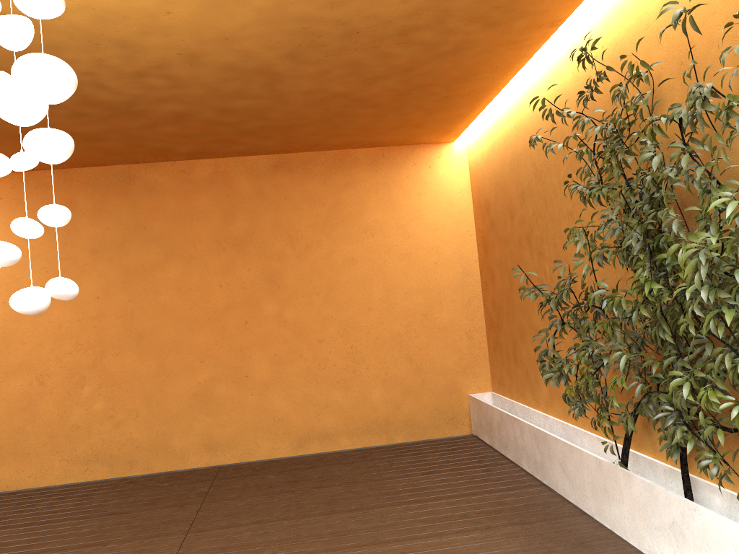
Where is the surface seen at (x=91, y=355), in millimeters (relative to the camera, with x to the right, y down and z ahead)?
(-2665, 750, 6131)

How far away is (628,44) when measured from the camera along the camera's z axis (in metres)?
3.43

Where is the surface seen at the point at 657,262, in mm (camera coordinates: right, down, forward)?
(1277, -63, 2843)

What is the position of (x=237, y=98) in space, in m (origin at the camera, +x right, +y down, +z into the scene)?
(-0.96, -1.31, 4.68)

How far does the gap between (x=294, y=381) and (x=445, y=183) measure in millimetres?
2535

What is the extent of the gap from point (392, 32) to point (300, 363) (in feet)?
11.6

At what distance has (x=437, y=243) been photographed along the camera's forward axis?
6.56 metres

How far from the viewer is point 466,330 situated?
6.54 m

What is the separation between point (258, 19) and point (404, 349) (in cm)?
380

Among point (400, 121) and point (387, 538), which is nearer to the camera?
point (387, 538)

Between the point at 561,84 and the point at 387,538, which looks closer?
the point at 387,538

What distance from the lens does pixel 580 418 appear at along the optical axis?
14.7 ft

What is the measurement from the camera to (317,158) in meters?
6.47

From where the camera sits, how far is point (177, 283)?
6.25m

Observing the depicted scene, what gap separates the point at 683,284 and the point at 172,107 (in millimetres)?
3766

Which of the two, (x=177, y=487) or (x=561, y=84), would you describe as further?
(x=177, y=487)

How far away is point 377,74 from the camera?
176 inches

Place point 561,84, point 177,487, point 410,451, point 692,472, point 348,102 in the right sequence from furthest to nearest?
point 410,451, point 177,487, point 348,102, point 561,84, point 692,472

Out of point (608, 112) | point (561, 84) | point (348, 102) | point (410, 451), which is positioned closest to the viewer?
point (608, 112)

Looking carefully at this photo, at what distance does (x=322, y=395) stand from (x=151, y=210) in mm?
2473

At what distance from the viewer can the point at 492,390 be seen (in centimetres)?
653

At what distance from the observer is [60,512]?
16.5ft

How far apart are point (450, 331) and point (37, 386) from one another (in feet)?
13.2
